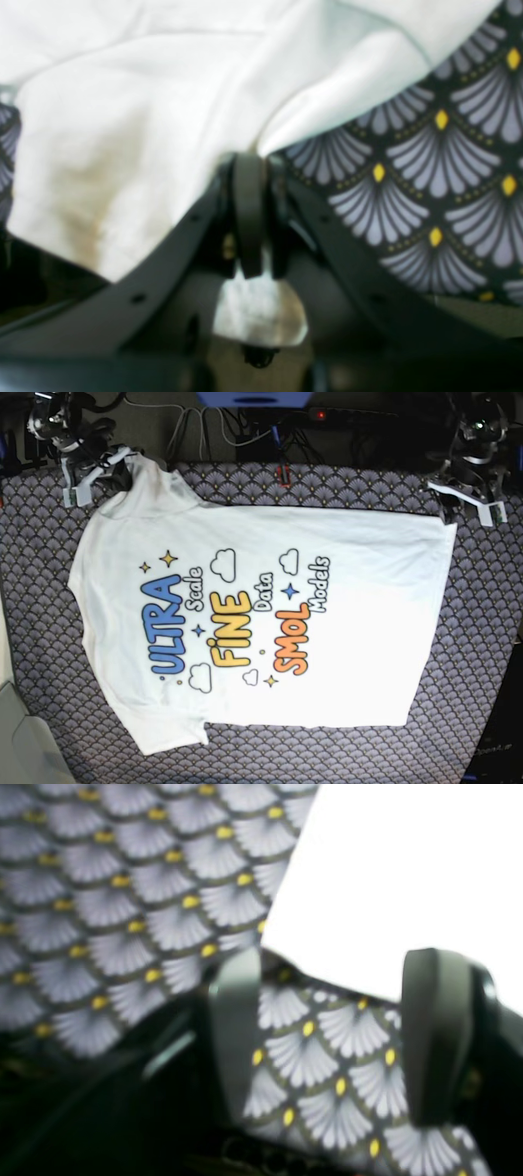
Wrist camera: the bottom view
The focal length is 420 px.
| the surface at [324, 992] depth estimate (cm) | 19.0 |
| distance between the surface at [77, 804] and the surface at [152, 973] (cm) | 10.3 |
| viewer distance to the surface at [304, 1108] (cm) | 17.9 |
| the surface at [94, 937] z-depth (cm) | 21.6 |
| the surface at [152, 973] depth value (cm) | 20.6 |
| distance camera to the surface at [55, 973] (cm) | 21.4 |
